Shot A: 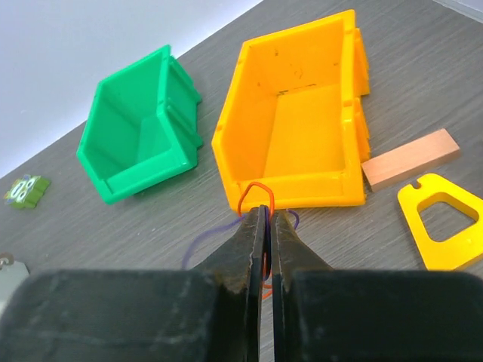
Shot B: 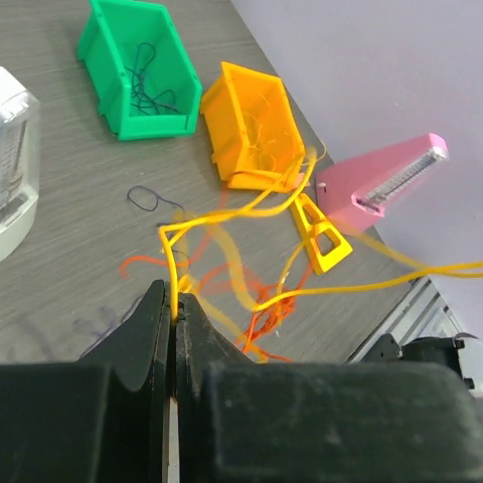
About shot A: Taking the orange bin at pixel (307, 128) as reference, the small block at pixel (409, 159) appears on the right side in the photo.
